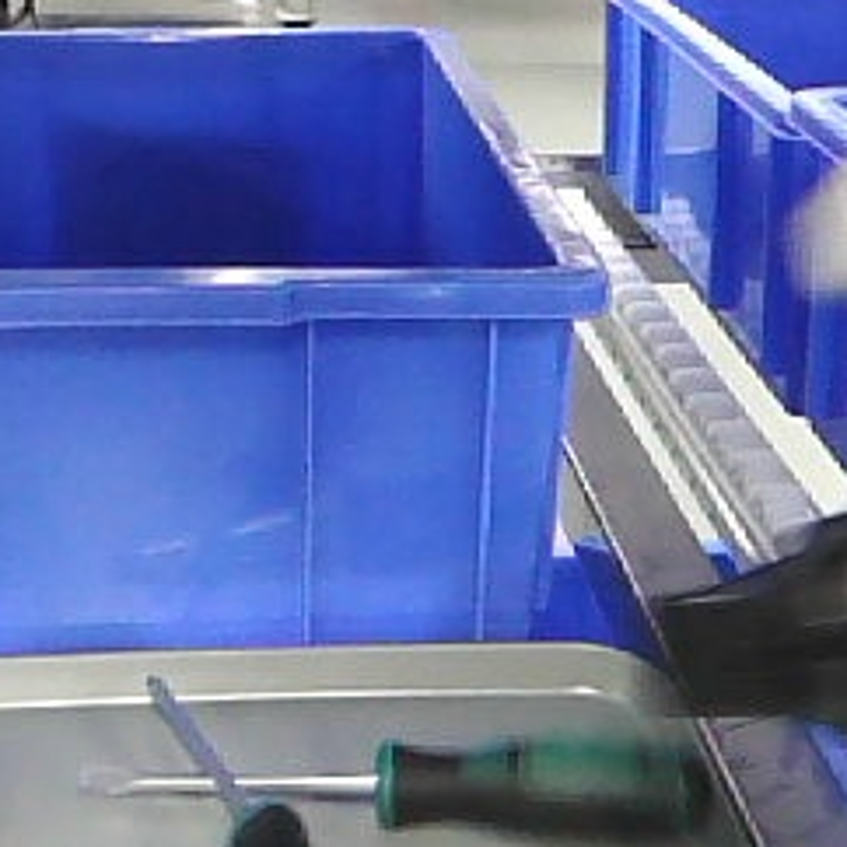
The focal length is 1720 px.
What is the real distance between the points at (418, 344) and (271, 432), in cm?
6.4
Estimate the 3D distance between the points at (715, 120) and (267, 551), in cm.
46.5
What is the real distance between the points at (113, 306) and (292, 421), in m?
0.086
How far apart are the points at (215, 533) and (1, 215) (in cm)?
46.3
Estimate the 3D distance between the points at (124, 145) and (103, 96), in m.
0.034
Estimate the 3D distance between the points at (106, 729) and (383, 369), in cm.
16.8
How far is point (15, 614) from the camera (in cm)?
65.7
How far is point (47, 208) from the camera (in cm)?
106.8
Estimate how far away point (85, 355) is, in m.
0.629
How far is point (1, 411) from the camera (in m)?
0.634
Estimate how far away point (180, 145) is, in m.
1.061
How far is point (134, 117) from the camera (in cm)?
105.6
